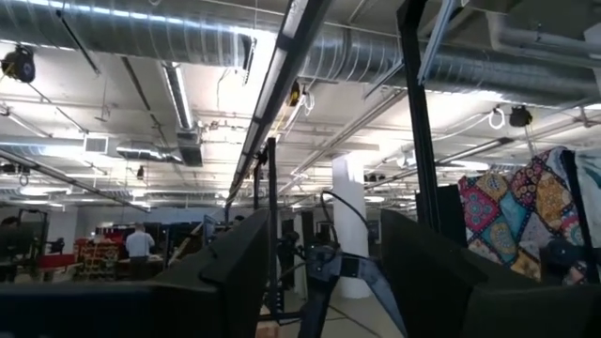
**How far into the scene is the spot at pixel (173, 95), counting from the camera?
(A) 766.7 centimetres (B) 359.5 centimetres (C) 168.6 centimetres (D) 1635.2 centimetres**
(B)

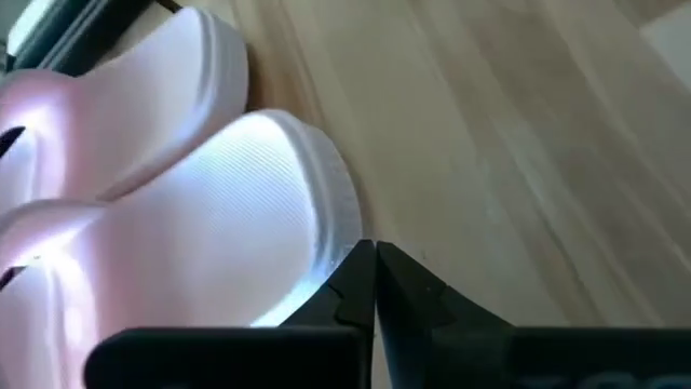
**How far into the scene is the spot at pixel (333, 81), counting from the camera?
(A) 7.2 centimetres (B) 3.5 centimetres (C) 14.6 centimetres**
(C)

